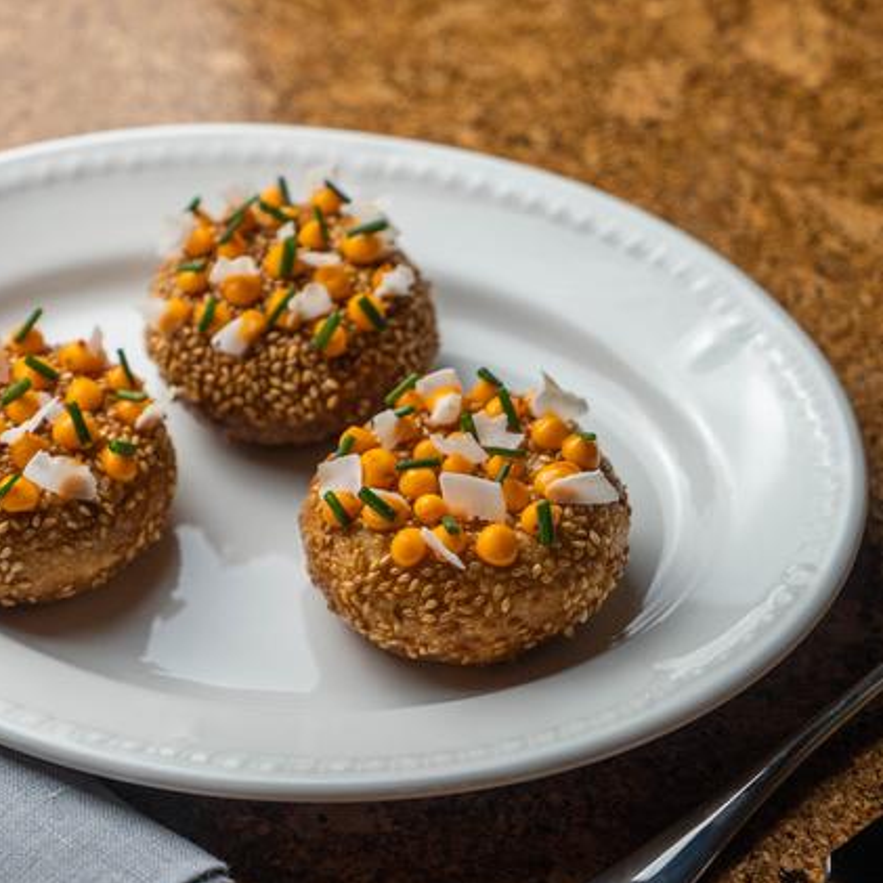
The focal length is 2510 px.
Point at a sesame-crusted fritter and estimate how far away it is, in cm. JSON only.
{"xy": [468, 594], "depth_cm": 55.2}
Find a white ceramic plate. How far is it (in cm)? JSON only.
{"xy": [233, 537], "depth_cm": 61.9}
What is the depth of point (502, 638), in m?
0.559
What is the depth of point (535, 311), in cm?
66.9
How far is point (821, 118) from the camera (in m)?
0.759
